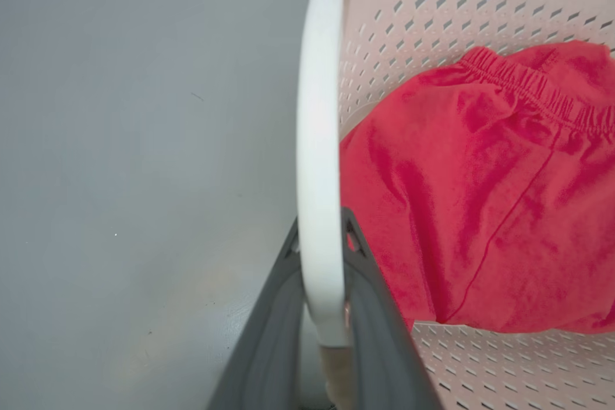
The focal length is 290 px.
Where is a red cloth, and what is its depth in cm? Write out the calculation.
Location: (511, 197)
Edges: (505, 57), (522, 331)
Apparent size = sqrt((522 - 505)**2 + (331 - 57)**2) = 275 px
Real size ~ 16.0 cm
Depth = focal length * real size / apparent size = 290 * 16.0 / 275 = 16.9 cm
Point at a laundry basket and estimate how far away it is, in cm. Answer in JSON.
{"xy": [550, 374], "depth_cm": 14.2}
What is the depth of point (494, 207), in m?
0.159
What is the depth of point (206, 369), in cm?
35.6
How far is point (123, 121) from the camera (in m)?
0.364
